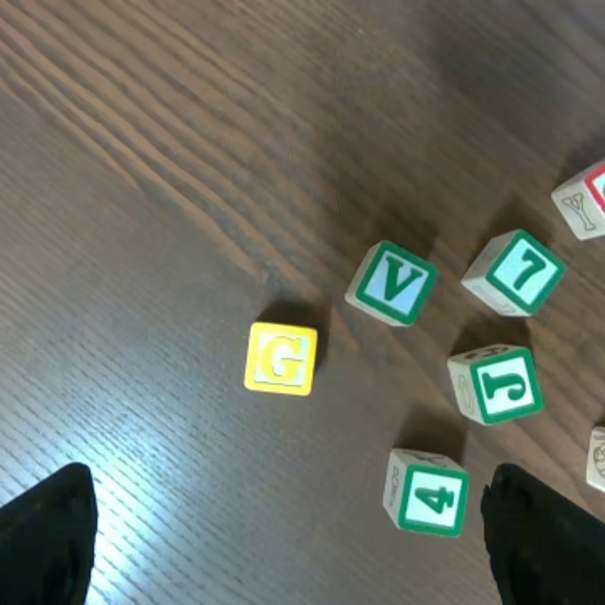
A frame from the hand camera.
[request] Is the separation between the green-lettered cube @ (426, 488) and the tool tip below 30 cm?
[reply] Yes
[request] I need the distance from the fingertips to the yellow block @ (279, 362). Give it in cm. Roughly is fine.
[reply] 15 cm
